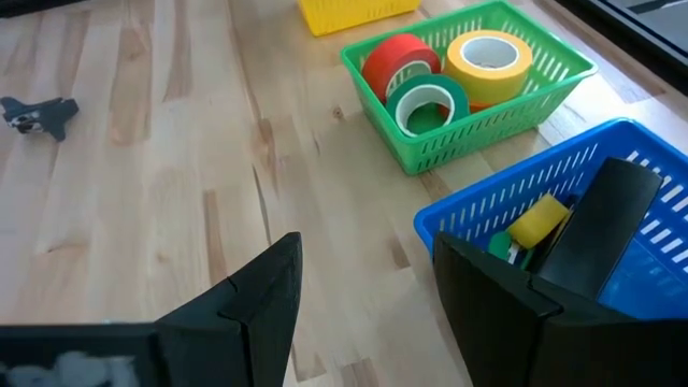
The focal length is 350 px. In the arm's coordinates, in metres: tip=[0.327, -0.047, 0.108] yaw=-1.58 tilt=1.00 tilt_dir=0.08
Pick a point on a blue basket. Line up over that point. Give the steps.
Blue basket: pixel (645, 281)
Where the gripper would land: (388, 343)
Offset right in the image: about 0.153 m
Offset up in the image: about 0.029 m
Image right, in the arm's axes = (cos(yaw), sin(yaw)) = (cos(-1.58), sin(-1.58)) = (-0.009, -1.000)
Image up, in the arm's axes = (-sin(yaw), cos(yaw)) = (1.000, -0.009)
Move = offset right * image right + offset up * image up = 0.153 * (-0.009, -1.000) + 0.029 * (1.000, -0.009) = (0.028, -0.153) m
Goal = tip + move = (0.327, -0.047) + (0.028, -0.153) = (0.355, -0.200) m
Distance to move = sqrt(0.028^2 + (-0.153)^2) = 0.156 m
Lined up already (within 0.02 m)? 0.156 >= 0.02, so no
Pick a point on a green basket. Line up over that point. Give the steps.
Green basket: pixel (484, 129)
Where the gripper would land: (388, 343)
Offset right in the image: about 0.078 m
Offset up in the image: about 0.132 m
Image right, in the arm's axes = (cos(yaw), sin(yaw)) = (cos(-1.58), sin(-1.58)) = (-0.009, -1.000)
Image up, in the arm's axes = (-sin(yaw), cos(yaw)) = (1.000, -0.009)
Move = offset right * image right + offset up * image up = 0.078 * (-0.009, -1.000) + 0.132 * (1.000, -0.009) = (0.131, -0.079) m
Goal = tip + move = (0.327, -0.047) + (0.131, -0.079) = (0.458, -0.126) m
Distance to move = sqrt(0.131^2 + (-0.079)^2) = 0.153 m
Lined up already (within 0.02 m)? 0.153 >= 0.02, so no
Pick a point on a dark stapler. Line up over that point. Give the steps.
Dark stapler: pixel (597, 219)
Where the gripper would land: (388, 343)
Offset right in the image: about 0.110 m
Offset up in the image: about 0.043 m
Image right, in the arm's axes = (cos(yaw), sin(yaw)) = (cos(-1.58), sin(-1.58)) = (-0.009, -1.000)
Image up, in the arm's axes = (-sin(yaw), cos(yaw)) = (1.000, -0.009)
Move = offset right * image right + offset up * image up = 0.110 * (-0.009, -1.000) + 0.043 * (1.000, -0.009) = (0.042, -0.110) m
Goal = tip + move = (0.327, -0.047) + (0.042, -0.110) = (0.369, -0.157) m
Distance to move = sqrt(0.042^2 + (-0.110)^2) = 0.118 m
Lined up already (within 0.02 m)? 0.118 >= 0.02, so no
